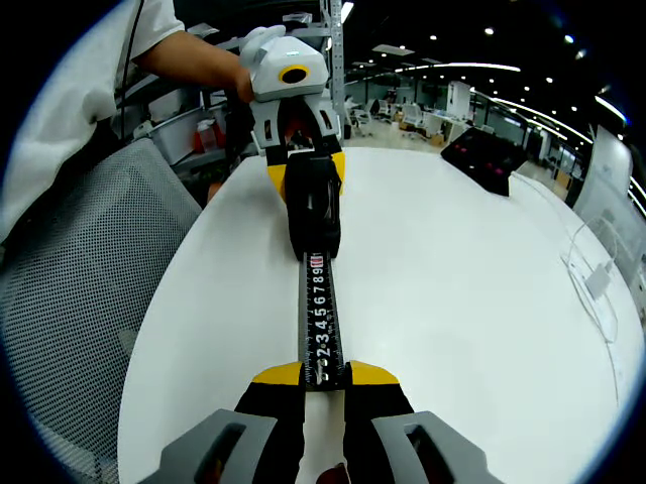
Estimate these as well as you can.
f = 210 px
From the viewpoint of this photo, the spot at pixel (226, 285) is 17 centimetres away.
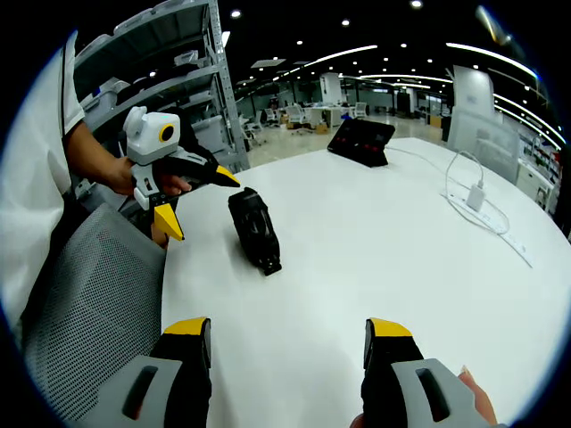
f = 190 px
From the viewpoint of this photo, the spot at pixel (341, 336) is 16 centimetres away.
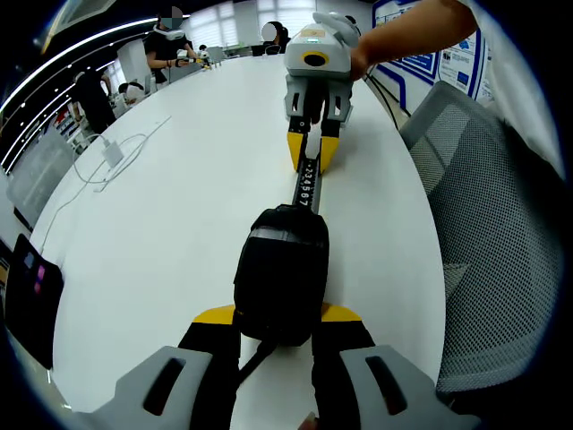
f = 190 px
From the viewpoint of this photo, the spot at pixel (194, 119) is 37 centimetres away.
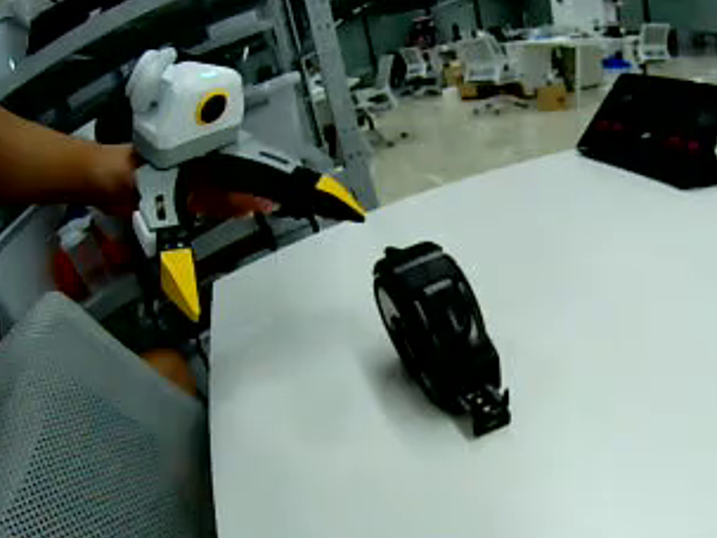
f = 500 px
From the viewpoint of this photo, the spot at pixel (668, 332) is 28 centimetres away.
